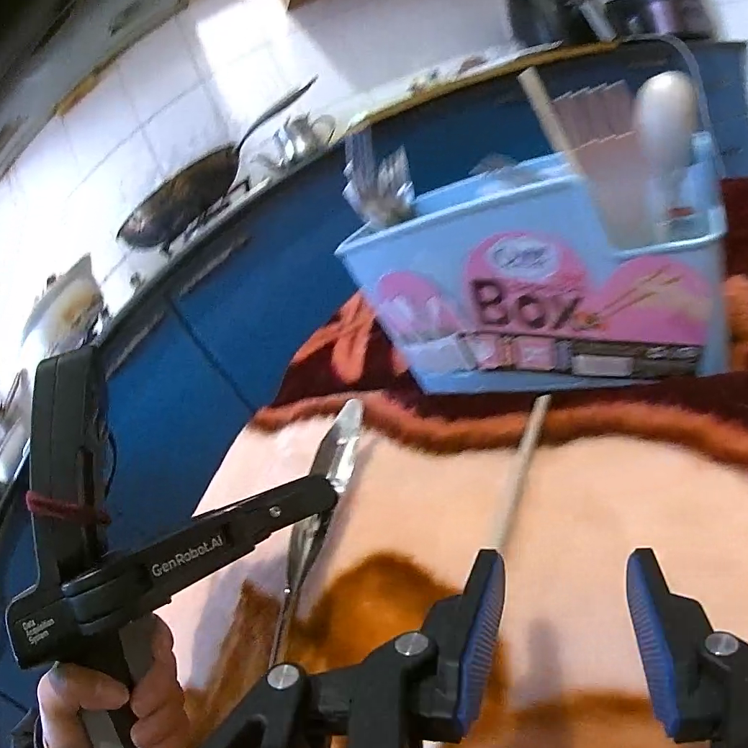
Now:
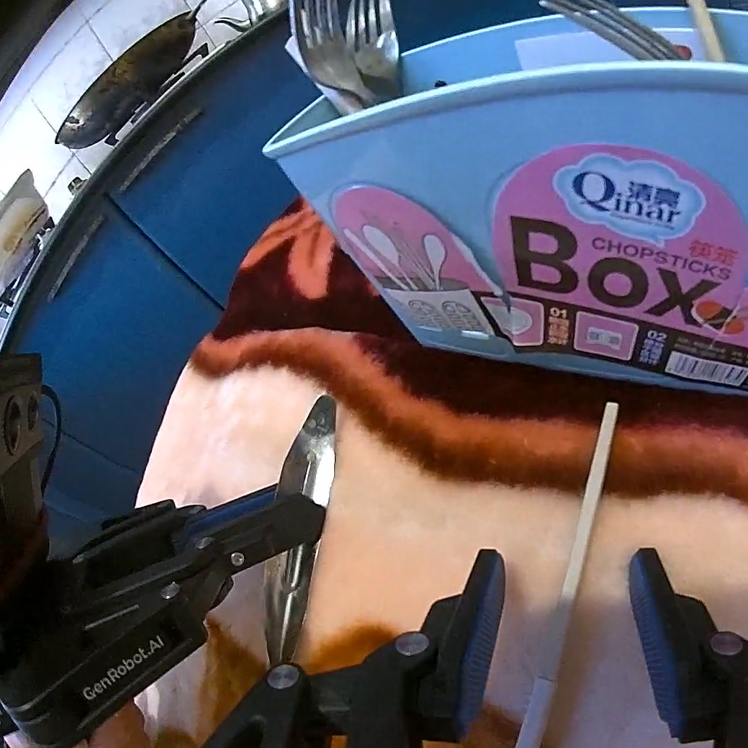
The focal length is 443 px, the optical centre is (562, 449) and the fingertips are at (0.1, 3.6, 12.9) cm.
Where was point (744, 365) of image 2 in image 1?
[624, 355]
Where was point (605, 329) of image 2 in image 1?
[533, 347]
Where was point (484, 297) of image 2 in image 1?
[464, 337]
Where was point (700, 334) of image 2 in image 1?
[586, 336]
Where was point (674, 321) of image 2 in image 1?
[569, 330]
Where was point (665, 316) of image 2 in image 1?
[563, 328]
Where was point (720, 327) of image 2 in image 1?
[596, 328]
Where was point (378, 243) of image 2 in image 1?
[402, 310]
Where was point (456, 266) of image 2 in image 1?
[446, 317]
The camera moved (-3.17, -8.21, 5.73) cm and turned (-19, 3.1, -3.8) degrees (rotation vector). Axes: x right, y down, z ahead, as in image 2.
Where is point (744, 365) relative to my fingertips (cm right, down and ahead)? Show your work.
Match in image 1: (624, 355)
Lens distortion: small
Without the rotation = (624, 355) rotated by (19, -3.1, 3.8) degrees = (619, 189)
Disparity in y = 189 - 365 = -176 px
Pixels from centre = 189 - 449 = -260 px
Depth = (focal length · move down - pixels from centre · move ahead) / disparity = (443 · (-8.21) - (-260) · 5.73) / (-176) = (-3637.03 - (-1489.8)) / (-176) = -2147.23 / (-176) = 12.2 cm
Right of the camera ≈ 5.4 cm
Down from the camera ≈ -2.5 cm
From the fingertips = (right, down, depth) - fingertips = (5.4, -2.5, 12.2) - (0.1, 3.6, 12.9) = (5.3, -6.1, -0.7) cm
Would closing now pinch that exact spot? no
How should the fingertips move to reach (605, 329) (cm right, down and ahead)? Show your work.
Match in image 1: (533, 347)
Lens distortion: small
Without the rotation = (533, 347) rotated by (19, -3.1, 3.8) degrees = (516, 169)
Disparity in y = 169 - 329 = -160 px
Pixels from centre = 169 - 449 = -280 px
Depth = (focal length · move down - pixels from centre · move ahead) / disparity = (443 · (-8.21) - (-280) · 5.73) / (-160) = (-3637.03 - (-1604.4)) / (-160) = -2032.63 / (-160) = 12.7 cm
Right of the camera = (x - centre x) · depth / focal length = (605 - 562) · 12.7 / 443 = 1.2 cm
Down from the camera = (y - centre y) · depth / focal length = (329 - 449) · 12.7 / 443 = -3.4 cm
From the fingertips = (right, down, depth) - fingertips = (1.2, -3.4, 12.7) - (0.1, 3.6, 12.9) = (1.1, -7.0, -0.2) cm
Would closing now pinch that exact spot? no
